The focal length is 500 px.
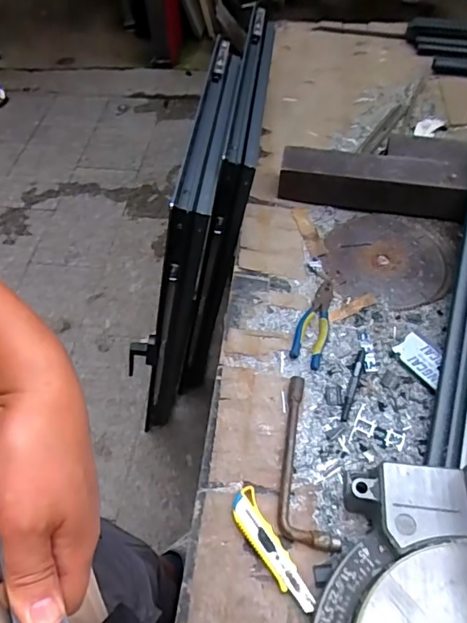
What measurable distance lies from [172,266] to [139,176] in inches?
52.54

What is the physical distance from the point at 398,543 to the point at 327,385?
273 mm

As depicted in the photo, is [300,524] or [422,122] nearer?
[300,524]

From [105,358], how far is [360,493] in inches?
45.34

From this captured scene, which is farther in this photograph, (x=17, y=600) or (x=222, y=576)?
(x=222, y=576)

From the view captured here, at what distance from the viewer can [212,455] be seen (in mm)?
740

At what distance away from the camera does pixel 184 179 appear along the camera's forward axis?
0.796 meters

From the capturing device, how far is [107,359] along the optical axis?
64.34 inches

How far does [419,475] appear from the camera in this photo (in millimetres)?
650

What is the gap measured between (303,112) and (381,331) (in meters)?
0.641

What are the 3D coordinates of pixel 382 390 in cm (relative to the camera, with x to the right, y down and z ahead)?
(24.4, 13.0, 81.2)

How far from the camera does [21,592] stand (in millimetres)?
272

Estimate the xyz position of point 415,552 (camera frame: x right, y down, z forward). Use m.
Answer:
(0.217, 0.288, 0.591)

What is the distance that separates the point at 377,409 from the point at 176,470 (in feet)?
2.641

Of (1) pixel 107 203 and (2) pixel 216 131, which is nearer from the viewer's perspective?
(2) pixel 216 131

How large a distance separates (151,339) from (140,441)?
0.517 metres

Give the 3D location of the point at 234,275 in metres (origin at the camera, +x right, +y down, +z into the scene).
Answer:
(0.002, -0.068, 0.939)

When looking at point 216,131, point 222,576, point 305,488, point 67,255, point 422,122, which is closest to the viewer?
point 222,576

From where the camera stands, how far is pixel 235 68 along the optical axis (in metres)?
1.013

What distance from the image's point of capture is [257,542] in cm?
65.6

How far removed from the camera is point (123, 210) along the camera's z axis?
202.1 centimetres

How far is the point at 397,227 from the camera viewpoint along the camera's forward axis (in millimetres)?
1052

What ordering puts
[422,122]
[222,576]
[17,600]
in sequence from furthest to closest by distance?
[422,122] > [222,576] > [17,600]
